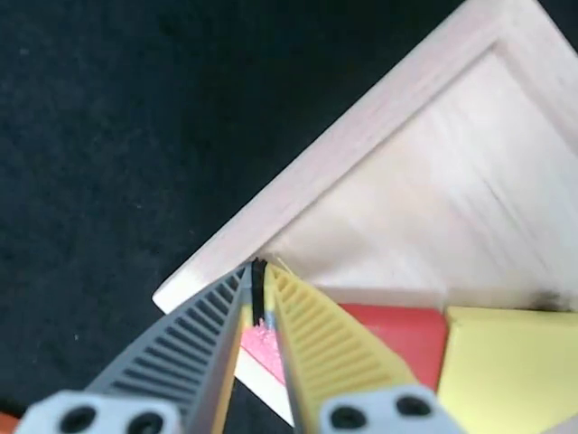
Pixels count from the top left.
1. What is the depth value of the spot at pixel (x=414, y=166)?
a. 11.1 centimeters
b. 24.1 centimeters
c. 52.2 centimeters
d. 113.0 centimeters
a
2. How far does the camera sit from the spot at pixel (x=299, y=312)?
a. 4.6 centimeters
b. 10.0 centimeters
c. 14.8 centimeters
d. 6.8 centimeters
b
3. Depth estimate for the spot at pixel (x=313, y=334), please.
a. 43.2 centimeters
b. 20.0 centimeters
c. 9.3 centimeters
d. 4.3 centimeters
c
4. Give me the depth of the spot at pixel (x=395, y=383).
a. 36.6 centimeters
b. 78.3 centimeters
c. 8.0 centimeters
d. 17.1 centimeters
c
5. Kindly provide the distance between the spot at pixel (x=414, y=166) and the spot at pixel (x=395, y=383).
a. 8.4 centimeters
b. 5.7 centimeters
b
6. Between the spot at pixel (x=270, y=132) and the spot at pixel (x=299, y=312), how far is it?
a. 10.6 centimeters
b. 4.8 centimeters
b
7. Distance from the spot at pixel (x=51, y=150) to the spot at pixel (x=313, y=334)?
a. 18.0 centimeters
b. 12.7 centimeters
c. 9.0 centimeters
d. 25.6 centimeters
c
